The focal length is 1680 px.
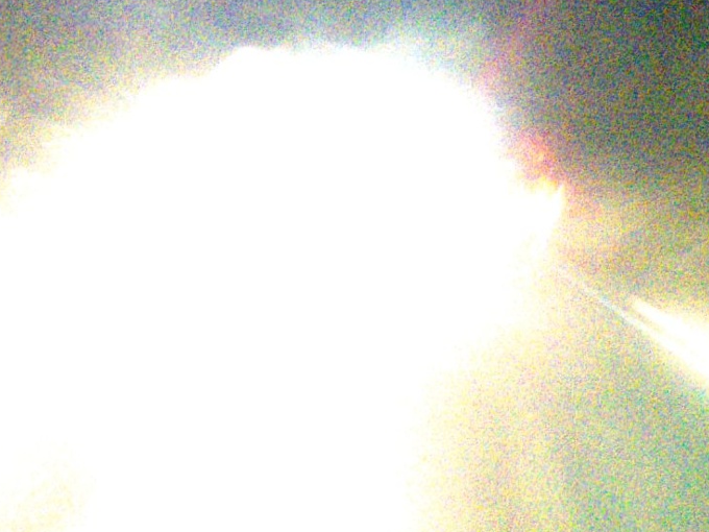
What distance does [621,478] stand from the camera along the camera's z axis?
341 inches

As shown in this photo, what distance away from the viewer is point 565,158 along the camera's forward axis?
26687mm

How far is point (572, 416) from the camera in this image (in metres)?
10.8

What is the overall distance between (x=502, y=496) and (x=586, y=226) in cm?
1873

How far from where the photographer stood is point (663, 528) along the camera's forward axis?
303 inches

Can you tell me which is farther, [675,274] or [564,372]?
[675,274]

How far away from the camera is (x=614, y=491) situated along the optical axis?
8321mm

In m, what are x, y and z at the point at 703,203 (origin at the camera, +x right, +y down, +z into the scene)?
(7.22, -1.22, 34.46)

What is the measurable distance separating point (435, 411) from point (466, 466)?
81.0 inches

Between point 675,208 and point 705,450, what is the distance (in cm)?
2659

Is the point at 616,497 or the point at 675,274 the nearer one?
the point at 616,497

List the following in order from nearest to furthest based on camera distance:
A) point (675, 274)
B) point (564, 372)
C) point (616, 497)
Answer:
point (616, 497)
point (564, 372)
point (675, 274)

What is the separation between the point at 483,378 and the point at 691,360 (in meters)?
2.41

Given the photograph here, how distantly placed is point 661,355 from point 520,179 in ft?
39.5

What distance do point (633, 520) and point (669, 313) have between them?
10.8 meters

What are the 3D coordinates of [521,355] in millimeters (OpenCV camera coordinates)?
(1499, 757, 15026)

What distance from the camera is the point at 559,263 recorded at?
88.2 ft

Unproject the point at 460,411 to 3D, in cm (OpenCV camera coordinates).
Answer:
(70, 91, 1116)

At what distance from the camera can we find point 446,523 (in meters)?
7.50

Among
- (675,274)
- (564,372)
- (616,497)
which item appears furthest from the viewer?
(675,274)

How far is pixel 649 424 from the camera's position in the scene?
1052 centimetres

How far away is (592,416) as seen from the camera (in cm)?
1133
